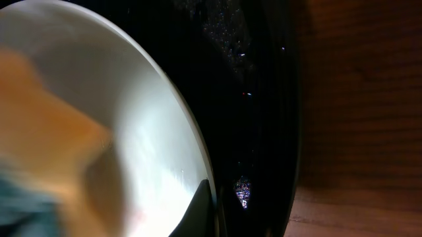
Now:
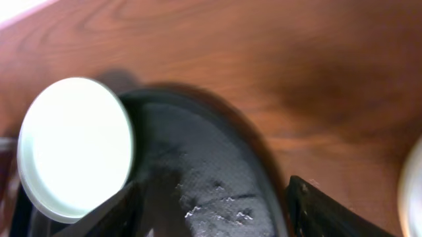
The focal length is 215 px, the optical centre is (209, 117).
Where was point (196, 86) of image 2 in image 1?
out of view
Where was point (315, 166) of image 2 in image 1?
out of view
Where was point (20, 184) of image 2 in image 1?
out of view
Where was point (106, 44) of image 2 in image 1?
out of view
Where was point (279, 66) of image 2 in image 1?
out of view
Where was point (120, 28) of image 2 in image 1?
out of view
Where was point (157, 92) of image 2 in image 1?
out of view
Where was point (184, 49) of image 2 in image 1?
out of view
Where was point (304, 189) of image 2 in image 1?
on the gripper
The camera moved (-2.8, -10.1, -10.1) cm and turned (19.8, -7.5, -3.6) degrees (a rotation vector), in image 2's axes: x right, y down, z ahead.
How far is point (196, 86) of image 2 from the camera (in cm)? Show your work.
Match in image 1: out of view, so can't triangulate
Depth by eye ≈ 27.0 cm
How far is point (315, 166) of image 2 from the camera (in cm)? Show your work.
Match in image 1: out of view, so can't triangulate
Depth by eye ≈ 19.9 cm
